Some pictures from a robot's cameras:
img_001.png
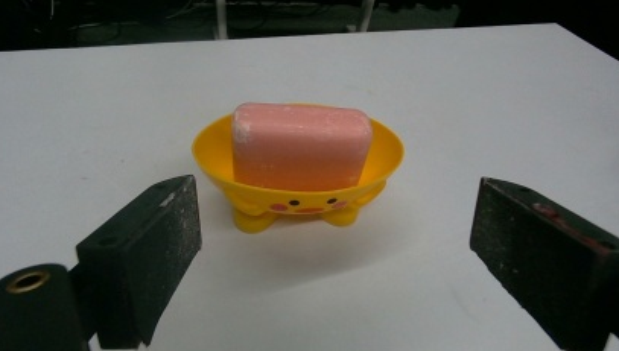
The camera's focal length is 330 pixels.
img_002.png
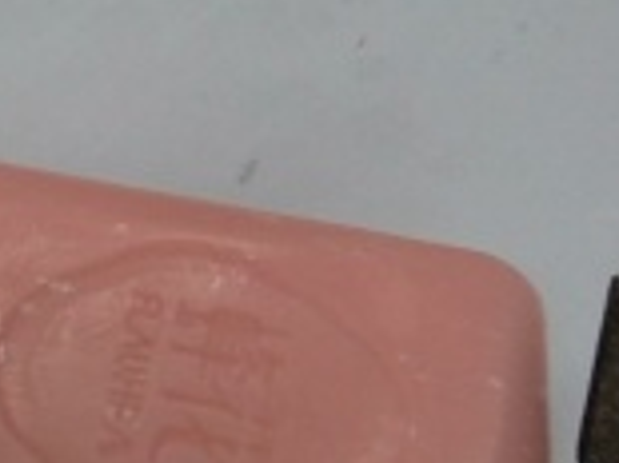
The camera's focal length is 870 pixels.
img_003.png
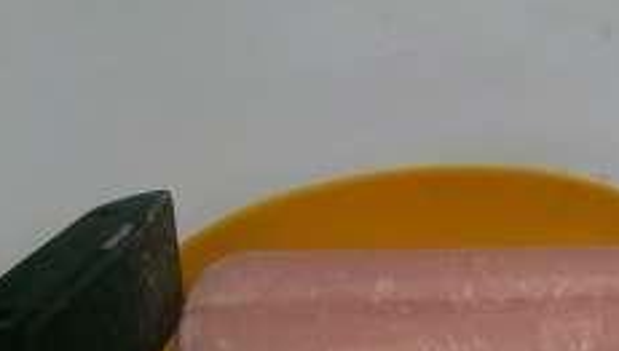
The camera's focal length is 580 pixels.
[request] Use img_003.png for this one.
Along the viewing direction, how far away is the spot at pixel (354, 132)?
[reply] The camera is 195 mm from the spot at pixel (354, 132).
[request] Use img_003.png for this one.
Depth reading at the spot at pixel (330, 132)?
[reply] Somewhere near 195 mm.
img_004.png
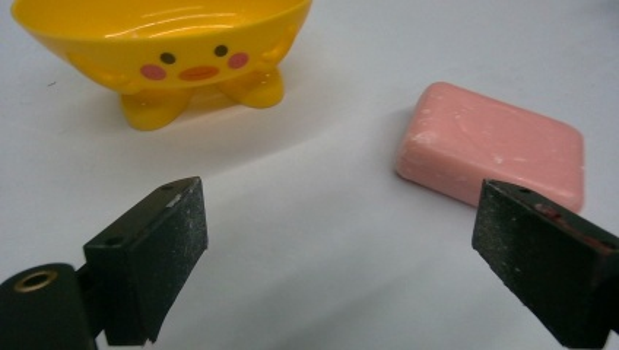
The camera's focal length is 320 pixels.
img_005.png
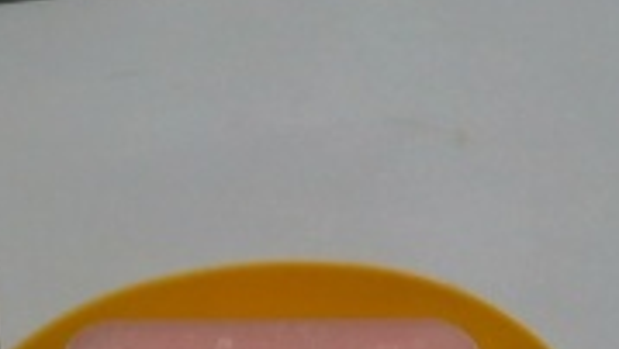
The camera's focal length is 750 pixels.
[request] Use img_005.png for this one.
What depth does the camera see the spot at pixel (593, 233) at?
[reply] 269 mm.
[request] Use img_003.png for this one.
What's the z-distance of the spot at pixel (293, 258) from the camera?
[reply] Its depth is about 88 mm.
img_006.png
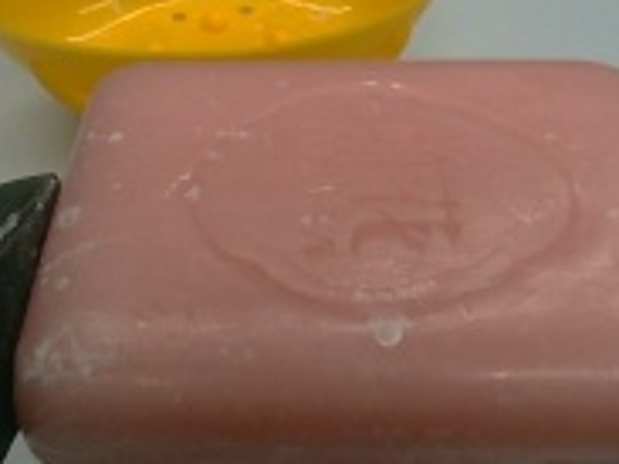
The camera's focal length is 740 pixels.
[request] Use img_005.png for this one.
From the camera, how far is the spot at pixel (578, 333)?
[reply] The depth is 238 mm.
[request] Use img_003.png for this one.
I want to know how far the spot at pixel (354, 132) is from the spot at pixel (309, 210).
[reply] My estimate is 80 mm.
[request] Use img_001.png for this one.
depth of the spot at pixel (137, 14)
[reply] The spot at pixel (137, 14) sits about 1631 mm away.
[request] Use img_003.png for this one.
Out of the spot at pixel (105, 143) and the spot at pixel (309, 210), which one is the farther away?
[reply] the spot at pixel (105, 143)
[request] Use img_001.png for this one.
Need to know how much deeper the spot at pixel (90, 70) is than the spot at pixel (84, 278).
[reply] Around 241 mm deeper.
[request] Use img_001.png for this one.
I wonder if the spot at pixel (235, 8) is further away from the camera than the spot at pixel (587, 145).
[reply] Yep.
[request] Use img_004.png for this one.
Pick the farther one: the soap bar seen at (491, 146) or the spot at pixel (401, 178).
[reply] The spot at pixel (401, 178) is more distant.
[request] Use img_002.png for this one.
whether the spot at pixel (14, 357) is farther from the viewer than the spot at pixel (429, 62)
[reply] Nope.
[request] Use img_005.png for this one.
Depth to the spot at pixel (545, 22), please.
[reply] Somewhere near 356 mm.
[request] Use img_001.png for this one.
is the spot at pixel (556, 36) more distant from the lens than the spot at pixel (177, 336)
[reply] Yep.
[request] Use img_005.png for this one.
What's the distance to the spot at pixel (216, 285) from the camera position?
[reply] It's 168 mm away.
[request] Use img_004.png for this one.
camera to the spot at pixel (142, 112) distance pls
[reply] Approximately 160 mm.
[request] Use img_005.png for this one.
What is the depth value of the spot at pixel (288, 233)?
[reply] Around 251 mm.
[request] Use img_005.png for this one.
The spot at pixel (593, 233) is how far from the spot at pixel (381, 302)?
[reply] It comes to 125 mm.
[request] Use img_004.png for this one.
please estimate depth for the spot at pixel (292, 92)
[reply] I'd estimate 189 mm.
